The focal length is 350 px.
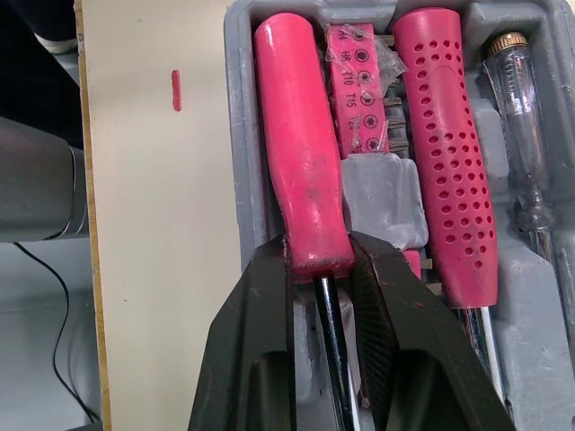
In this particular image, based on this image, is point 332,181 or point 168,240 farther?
point 168,240

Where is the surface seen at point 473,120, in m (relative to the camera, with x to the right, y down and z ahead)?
(0.068, -0.035, 0.123)

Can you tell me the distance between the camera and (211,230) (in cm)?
12.0

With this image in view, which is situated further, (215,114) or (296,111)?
(215,114)

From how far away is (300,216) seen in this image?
0.094 metres

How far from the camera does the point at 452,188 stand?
111 mm

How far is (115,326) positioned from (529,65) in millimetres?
168

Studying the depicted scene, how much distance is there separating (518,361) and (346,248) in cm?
6.9

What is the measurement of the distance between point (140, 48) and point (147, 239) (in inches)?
2.79

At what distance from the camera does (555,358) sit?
0.355ft

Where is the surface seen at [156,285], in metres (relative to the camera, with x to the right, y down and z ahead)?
(-0.042, 0.021, 0.117)

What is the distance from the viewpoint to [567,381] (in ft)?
0.354

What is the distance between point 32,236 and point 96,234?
20.1 centimetres

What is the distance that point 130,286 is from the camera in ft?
0.383

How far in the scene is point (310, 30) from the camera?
0.113m

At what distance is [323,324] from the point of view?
0.092m

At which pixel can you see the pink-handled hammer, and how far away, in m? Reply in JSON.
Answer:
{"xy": [302, 180], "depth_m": 0.097}

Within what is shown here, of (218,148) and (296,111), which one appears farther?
(218,148)
